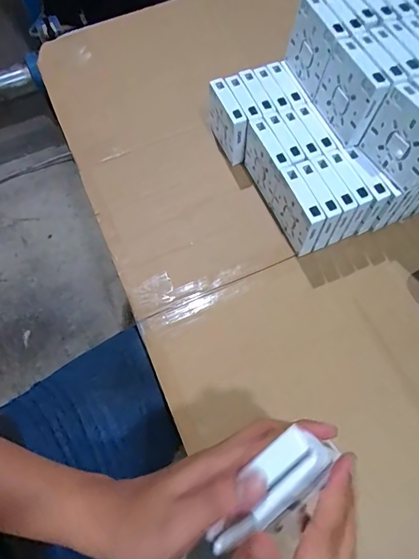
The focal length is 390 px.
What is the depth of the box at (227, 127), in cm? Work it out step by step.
Opposite edges: (219, 78), (234, 166)
Physical span: about 12.8 cm
Span in pixels = sqrt((234 - 219)^2 + (166 - 78)^2) = 89 px
Depth = focal length * physical span / span in pixels = 390 * 12.8 / 89 = 56.1 cm
